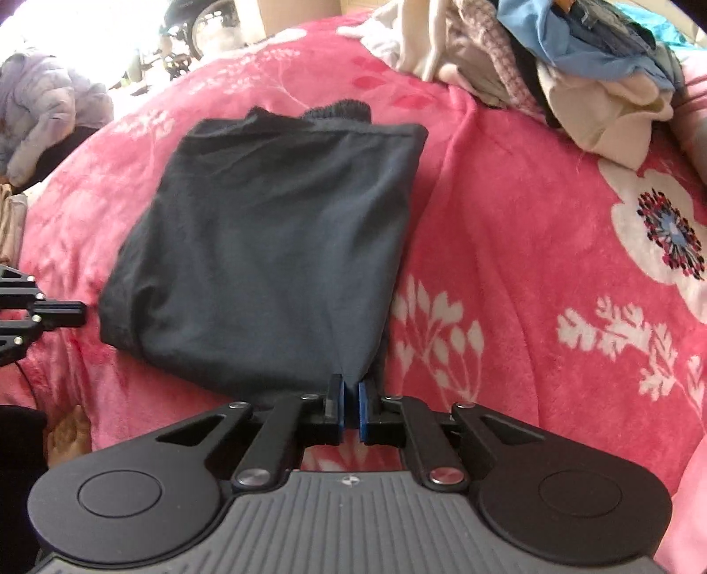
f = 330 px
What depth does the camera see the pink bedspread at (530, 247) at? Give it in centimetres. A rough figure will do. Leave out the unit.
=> 23
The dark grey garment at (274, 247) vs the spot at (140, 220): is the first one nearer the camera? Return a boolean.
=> true
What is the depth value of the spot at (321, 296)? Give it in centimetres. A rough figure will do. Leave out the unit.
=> 18
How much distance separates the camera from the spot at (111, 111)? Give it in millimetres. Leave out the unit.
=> 753
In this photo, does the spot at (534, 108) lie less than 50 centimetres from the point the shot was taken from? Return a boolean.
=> true
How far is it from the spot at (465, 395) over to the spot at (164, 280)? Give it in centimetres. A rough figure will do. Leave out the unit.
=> 23
